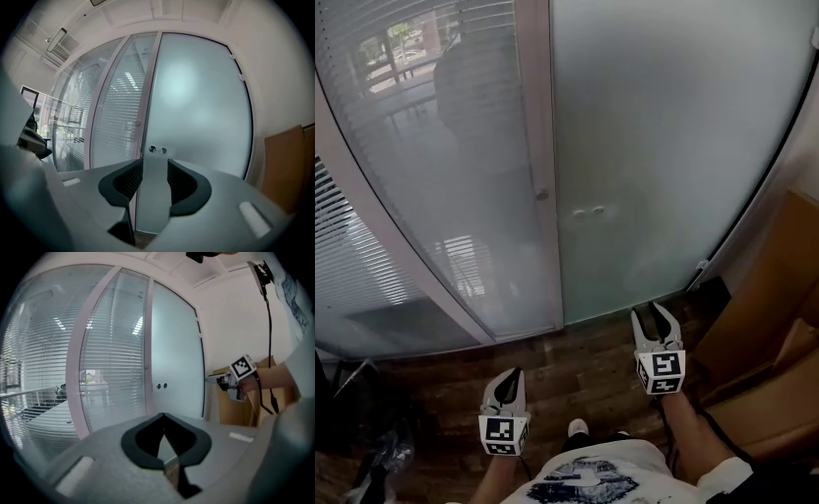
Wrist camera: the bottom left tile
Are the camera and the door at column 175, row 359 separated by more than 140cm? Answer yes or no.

no

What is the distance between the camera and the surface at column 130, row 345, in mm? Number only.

423

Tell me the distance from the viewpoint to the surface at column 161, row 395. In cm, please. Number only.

56.6

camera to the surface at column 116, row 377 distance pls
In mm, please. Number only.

379

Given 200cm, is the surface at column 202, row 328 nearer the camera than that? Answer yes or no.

yes

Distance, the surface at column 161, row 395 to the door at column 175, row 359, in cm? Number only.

33.7

